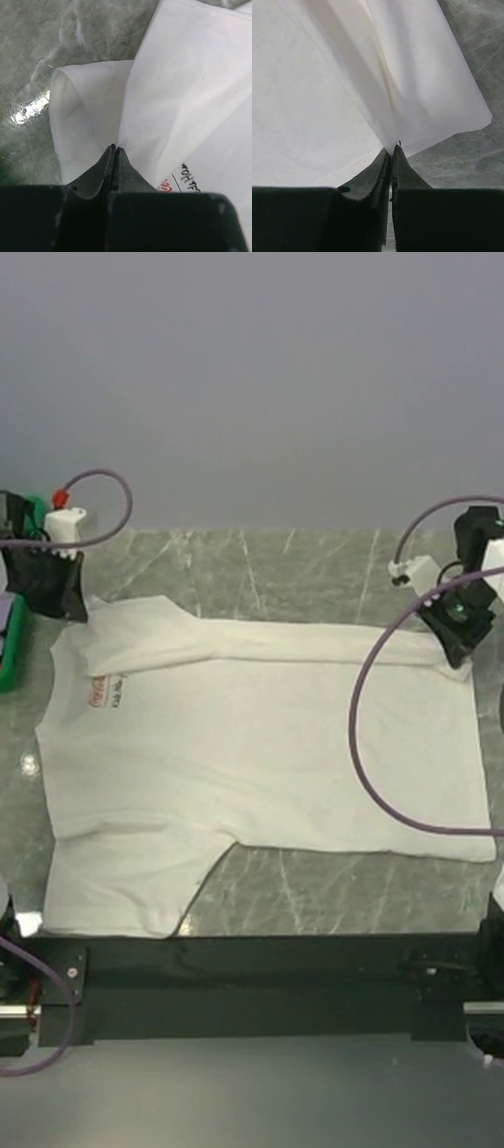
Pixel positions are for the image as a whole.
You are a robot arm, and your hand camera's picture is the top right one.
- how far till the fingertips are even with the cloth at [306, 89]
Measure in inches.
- The cloth at [306, 89]: 1.4 in.
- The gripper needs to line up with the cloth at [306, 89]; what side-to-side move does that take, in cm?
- For the cloth at [306, 89]: 6.3 cm to the left.
